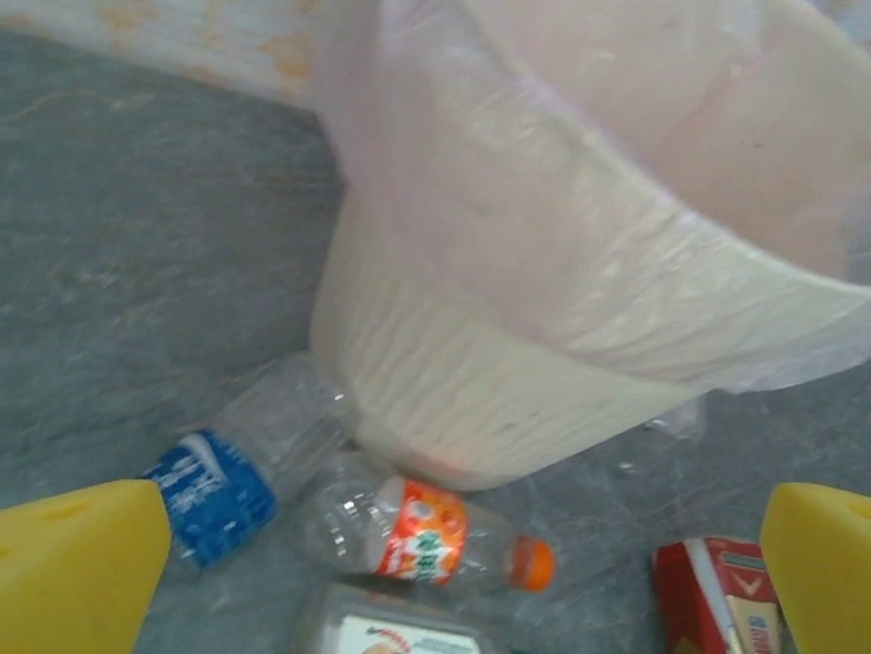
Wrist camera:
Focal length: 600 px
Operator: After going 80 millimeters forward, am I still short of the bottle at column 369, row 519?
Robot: yes
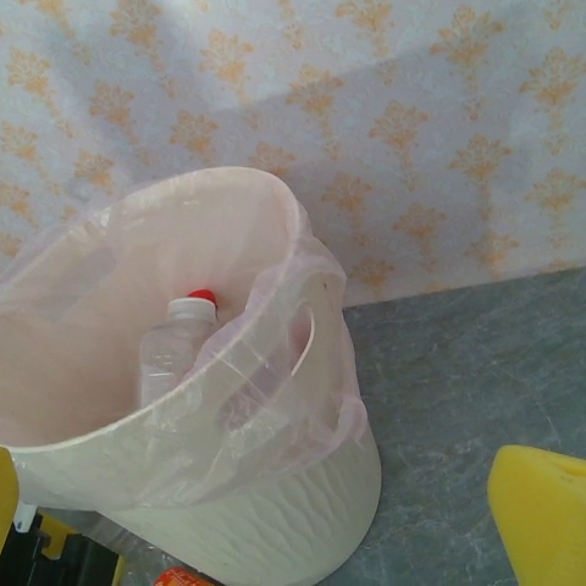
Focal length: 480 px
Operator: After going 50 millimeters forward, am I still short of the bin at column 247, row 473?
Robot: yes
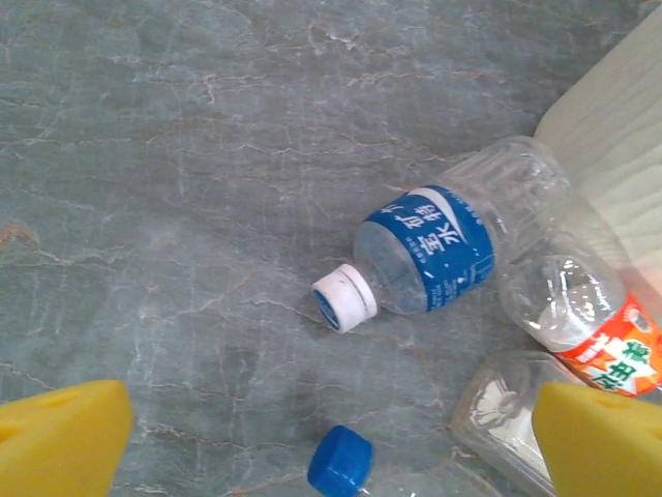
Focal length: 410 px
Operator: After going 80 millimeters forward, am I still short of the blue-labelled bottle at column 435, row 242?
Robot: yes
